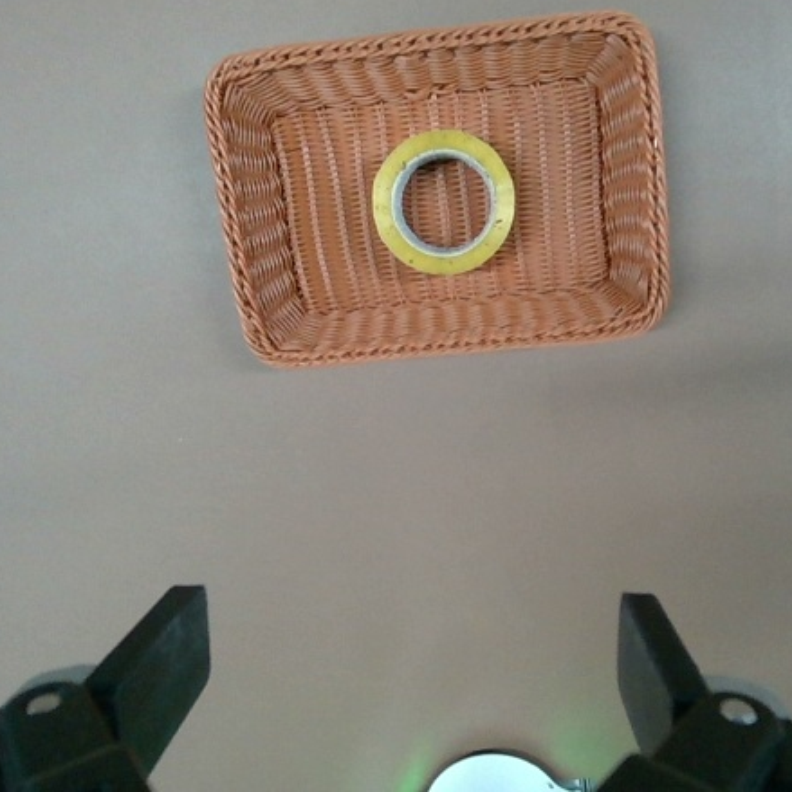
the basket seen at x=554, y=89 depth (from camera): 574 mm.
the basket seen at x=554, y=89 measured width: 243 mm.
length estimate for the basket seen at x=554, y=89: 342 mm.
